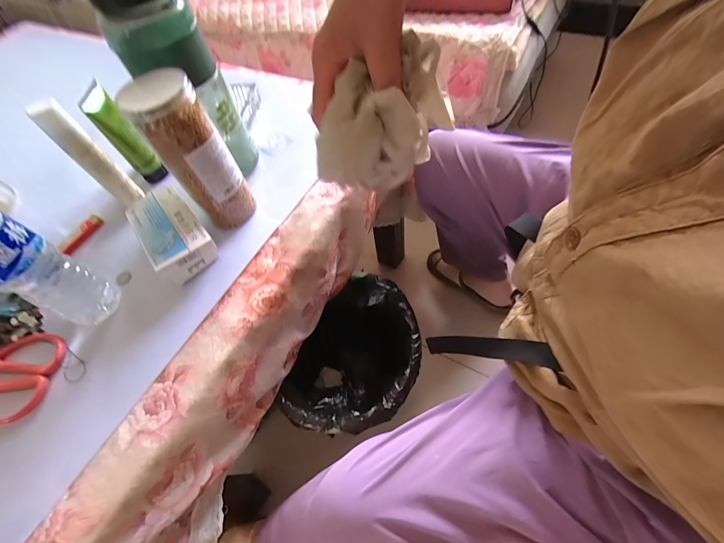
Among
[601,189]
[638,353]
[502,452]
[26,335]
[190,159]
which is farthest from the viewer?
[26,335]

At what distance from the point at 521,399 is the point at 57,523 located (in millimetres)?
468

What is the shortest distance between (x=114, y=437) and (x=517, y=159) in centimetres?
60.6

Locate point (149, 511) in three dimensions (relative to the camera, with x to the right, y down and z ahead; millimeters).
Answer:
(-224, 253, 342)

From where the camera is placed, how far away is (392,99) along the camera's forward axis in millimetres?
226

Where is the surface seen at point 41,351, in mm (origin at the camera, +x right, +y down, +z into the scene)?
(-387, 97, 393)

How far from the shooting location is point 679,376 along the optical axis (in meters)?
0.127

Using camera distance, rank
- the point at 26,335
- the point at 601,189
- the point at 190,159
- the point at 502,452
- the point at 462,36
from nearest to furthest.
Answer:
the point at 601,189 → the point at 502,452 → the point at 190,159 → the point at 26,335 → the point at 462,36

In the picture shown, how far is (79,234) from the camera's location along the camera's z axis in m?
0.487

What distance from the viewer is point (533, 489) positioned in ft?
0.980

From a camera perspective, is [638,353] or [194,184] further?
[194,184]

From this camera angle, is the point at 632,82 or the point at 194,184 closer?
the point at 632,82

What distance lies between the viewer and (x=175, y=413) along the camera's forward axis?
342 millimetres

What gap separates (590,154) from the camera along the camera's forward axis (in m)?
0.197

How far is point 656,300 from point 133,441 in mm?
438

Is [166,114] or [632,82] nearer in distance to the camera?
[632,82]

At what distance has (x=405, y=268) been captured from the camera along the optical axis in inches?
36.11

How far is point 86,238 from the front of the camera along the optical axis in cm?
49.2

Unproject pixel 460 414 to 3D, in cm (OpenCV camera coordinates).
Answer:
(11.3, 16.5, 37.5)

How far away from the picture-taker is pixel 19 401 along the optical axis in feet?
1.192

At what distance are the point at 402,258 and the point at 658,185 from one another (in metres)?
0.761

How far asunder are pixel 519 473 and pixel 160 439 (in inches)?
13.93

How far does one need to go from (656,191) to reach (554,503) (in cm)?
28.3
